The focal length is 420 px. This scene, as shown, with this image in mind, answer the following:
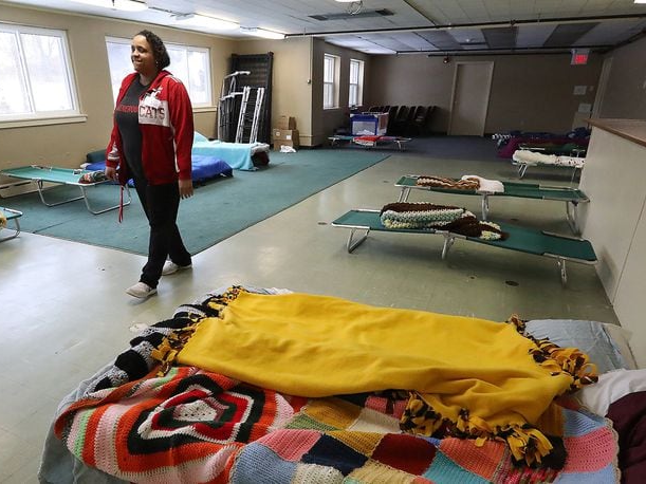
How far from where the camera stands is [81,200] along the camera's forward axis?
512 centimetres

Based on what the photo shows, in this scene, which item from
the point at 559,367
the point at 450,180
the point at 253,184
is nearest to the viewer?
the point at 559,367

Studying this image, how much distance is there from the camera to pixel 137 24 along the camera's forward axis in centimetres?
692

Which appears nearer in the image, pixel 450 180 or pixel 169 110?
pixel 169 110

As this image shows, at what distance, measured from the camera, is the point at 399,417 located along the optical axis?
129 cm

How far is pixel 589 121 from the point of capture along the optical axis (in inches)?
179

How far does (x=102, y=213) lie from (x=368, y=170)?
431 centimetres

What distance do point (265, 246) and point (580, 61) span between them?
36.1 ft

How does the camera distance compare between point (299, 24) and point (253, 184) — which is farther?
point (299, 24)

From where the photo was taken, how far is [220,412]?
130 cm

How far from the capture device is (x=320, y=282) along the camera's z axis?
3065 mm

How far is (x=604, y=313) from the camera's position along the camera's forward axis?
2.73 m

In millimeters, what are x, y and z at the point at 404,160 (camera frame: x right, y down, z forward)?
(1560, -1587, 8312)

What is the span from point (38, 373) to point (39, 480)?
81 cm

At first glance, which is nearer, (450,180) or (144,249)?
(144,249)

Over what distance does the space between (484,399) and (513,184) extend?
3.98m

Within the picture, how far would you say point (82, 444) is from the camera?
1181mm

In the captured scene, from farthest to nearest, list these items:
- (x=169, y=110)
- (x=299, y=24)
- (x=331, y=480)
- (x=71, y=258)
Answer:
(x=299, y=24) > (x=71, y=258) > (x=169, y=110) > (x=331, y=480)

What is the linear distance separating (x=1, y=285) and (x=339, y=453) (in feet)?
9.58

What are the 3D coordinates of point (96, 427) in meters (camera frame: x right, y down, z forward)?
(-0.65, 0.54, 1.19)

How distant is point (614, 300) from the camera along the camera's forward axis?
2.76m

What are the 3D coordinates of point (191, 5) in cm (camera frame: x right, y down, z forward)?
(-177, -318, 561)

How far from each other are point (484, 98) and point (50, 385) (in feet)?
44.6
